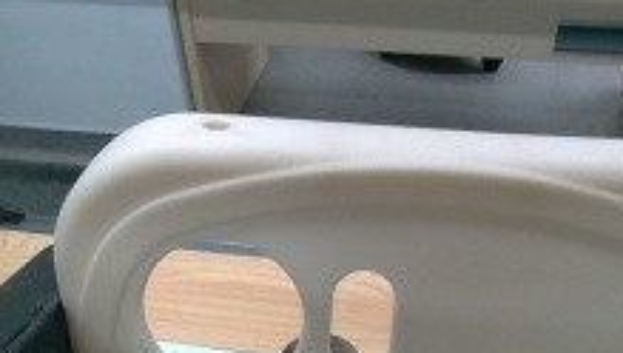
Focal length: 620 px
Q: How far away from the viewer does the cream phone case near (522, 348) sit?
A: 2.7 inches
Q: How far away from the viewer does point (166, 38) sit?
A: 55.7 inches
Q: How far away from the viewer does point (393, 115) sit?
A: 70.2 inches
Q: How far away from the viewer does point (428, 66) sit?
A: 79.0 inches
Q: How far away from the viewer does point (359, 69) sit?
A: 79.3 inches
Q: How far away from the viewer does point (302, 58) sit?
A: 82.3 inches
